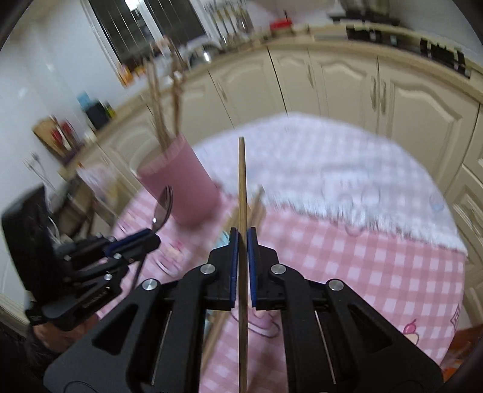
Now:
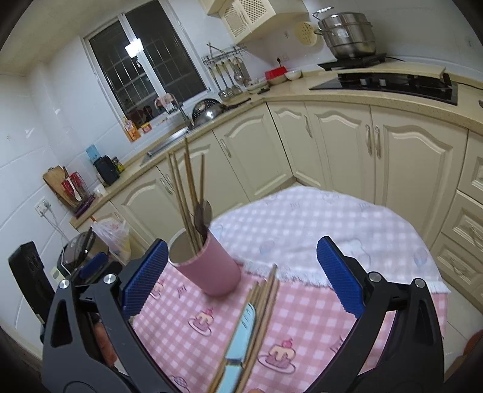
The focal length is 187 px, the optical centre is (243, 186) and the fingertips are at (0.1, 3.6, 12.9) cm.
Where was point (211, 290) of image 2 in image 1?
[182, 215]
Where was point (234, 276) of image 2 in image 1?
[210, 197]
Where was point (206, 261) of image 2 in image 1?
[176, 172]
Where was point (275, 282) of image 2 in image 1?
[260, 207]
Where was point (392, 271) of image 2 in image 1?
[407, 211]
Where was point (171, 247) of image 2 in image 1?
[141, 162]
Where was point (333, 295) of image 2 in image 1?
[334, 232]
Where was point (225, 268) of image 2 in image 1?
[200, 186]
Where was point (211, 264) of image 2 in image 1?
[182, 177]
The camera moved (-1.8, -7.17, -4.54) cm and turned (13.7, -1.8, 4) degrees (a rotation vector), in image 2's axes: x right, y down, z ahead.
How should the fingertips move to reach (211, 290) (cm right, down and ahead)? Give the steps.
Match in image 1: (182, 215)
Lens distortion: too large to triangulate
Depth ≈ 27.2 cm
Right of the camera ≈ -5.3 cm
Down from the camera ≈ 17.3 cm
From the fingertips = (right, down, depth) - fingertips = (-5.3, 17.3, 27.2) - (0.1, 3.6, 12.9) = (-5.4, 13.7, 14.3) cm
Between the fingers? no
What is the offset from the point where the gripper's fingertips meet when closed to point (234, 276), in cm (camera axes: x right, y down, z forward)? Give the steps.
Match in image 1: (210, 197)
Lens distortion: too large to triangulate
Depth ≈ 29.0 cm
Right of the camera ≈ -1.6 cm
Down from the camera ≈ 15.2 cm
From the fingertips = (right, down, depth) - fingertips = (-1.6, 15.2, 29.0) - (0.1, 3.6, 12.9) = (-1.7, 11.6, 16.1) cm
Between the fingers? no
